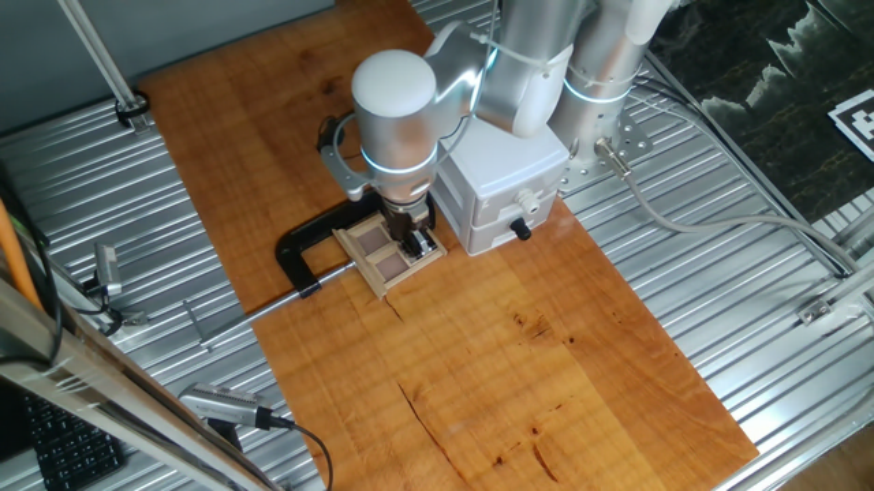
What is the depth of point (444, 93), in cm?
72.9
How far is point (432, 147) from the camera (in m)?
0.799
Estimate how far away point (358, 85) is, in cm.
67.9
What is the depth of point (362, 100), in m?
0.694
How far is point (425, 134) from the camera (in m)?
0.756
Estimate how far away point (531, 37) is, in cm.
69.6
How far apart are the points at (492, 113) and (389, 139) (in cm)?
13.1
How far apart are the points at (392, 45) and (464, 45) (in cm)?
10.8
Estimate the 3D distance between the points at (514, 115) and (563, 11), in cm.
12.9
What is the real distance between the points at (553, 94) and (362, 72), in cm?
23.2
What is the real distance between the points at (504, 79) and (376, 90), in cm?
16.1
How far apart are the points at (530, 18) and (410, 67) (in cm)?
14.2
